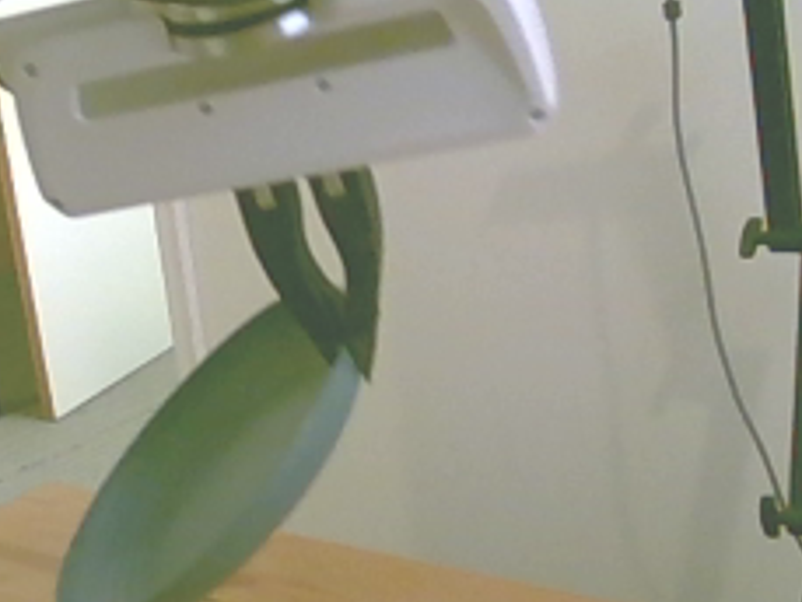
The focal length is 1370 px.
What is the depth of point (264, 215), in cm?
52.8
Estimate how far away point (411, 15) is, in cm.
47.0
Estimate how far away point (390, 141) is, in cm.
49.4
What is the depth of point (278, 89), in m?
0.491
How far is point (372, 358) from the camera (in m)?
0.555
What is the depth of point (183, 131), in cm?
50.7
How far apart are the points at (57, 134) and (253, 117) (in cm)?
7.7
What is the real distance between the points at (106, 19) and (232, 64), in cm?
4.8
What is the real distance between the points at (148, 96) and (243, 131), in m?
0.037
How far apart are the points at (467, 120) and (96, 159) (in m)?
0.141
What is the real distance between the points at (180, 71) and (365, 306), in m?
0.119
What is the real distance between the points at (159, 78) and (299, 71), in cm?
5.3
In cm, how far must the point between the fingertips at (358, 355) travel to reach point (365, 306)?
3.3
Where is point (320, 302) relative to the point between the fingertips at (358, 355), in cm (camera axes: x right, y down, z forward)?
-1.7, -2.1, -2.3
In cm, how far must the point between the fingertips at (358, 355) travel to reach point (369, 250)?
5.5
